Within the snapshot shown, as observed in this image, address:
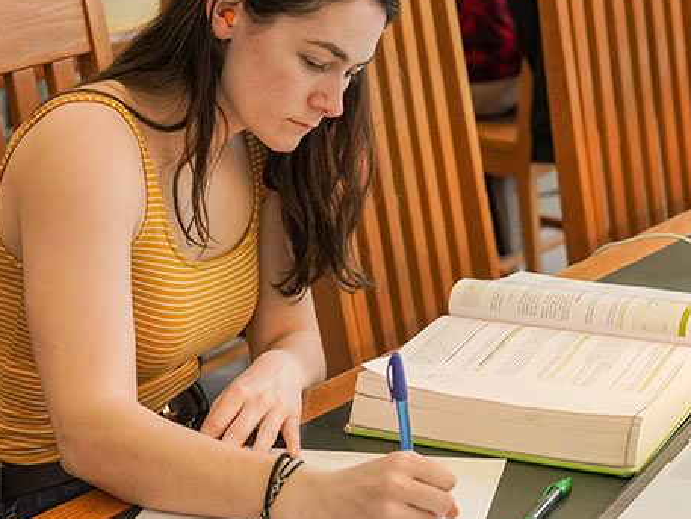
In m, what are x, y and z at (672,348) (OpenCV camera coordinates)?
(0.27, 0.07, 1.21)

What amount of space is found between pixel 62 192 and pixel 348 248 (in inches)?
15.0

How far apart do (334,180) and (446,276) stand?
0.35 m

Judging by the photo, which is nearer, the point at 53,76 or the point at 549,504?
the point at 549,504

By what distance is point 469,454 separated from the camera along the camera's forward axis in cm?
113

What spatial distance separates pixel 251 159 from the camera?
1382mm

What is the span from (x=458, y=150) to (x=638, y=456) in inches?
27.0

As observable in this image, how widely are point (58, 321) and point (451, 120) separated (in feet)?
2.23

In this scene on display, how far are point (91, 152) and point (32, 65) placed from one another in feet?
0.91

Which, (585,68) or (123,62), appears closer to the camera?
(123,62)

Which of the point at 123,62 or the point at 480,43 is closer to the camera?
the point at 123,62

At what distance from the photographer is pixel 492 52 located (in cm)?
284

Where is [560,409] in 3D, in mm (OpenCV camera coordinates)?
(161, 112, 1101)

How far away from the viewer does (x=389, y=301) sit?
5.32ft

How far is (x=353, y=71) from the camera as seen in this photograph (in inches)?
49.8

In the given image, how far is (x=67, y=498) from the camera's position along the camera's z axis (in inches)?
52.8

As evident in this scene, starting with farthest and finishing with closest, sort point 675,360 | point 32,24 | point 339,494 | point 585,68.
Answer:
point 585,68, point 32,24, point 675,360, point 339,494

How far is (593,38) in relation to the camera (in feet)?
6.02

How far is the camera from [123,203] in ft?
3.84

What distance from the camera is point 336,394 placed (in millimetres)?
1273

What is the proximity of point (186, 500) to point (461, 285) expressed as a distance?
1.26 feet

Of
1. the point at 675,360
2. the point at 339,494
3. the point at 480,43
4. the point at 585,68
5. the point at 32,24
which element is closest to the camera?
the point at 339,494

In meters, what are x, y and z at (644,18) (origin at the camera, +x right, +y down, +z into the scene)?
(0.39, -0.32, 1.91)
